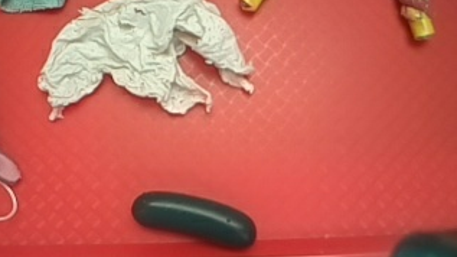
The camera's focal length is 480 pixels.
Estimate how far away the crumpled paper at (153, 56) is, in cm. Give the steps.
True size ≈ 11.9 cm
Edges: (44, 90), (232, 32)
Size in pixels = √((232 - 44)² + (90 - 32)²) = 197 px
Depth = focal length · true size / size in pixels = 480 · 11.9 / 197 = 29.0 cm
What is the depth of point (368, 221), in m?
0.29
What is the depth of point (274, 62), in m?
0.30
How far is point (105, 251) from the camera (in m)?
0.28
